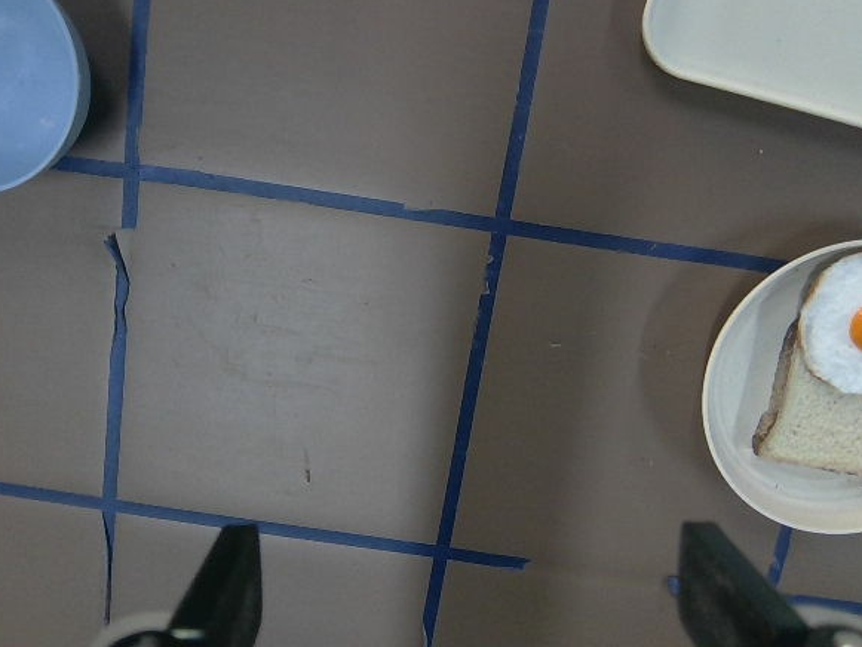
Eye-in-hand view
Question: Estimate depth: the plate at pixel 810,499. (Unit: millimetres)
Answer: 473 mm

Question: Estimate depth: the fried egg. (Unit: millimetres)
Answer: 428 mm

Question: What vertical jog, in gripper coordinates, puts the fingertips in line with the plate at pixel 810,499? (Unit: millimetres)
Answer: down 118 mm

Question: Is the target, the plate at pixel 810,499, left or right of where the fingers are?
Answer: right

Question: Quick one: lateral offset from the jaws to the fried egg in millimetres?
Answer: right 256 mm

